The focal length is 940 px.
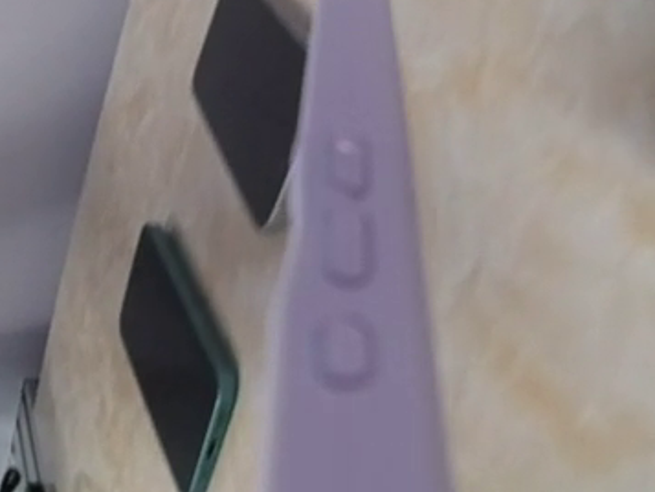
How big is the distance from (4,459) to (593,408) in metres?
0.76

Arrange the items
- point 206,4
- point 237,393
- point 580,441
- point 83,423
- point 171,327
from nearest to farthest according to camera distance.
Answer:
point 580,441, point 237,393, point 171,327, point 206,4, point 83,423

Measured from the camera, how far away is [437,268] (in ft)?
0.88

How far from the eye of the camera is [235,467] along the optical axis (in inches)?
14.99

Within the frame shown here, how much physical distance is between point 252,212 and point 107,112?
0.32m

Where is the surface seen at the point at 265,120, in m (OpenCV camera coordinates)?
(-0.025, -0.050, 0.367)

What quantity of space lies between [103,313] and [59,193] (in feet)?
0.64

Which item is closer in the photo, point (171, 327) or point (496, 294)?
point (496, 294)

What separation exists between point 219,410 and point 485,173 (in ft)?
0.59

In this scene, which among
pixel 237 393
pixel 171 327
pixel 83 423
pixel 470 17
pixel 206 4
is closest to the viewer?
pixel 470 17

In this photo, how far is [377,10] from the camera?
12.8cm

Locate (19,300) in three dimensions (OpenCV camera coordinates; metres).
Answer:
(-0.264, 0.048, 0.782)

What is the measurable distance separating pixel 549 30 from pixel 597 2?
18 millimetres

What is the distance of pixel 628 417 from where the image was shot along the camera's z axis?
0.647ft

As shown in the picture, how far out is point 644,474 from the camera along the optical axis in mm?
191

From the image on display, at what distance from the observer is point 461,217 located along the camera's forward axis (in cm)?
26.2

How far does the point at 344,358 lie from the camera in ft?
0.21

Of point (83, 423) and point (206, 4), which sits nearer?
point (206, 4)

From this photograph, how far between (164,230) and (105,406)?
14.3 centimetres

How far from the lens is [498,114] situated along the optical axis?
0.25 meters

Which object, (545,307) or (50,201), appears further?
(50,201)

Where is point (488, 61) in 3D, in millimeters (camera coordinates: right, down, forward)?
(46, -52, 258)

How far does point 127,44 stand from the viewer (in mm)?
631
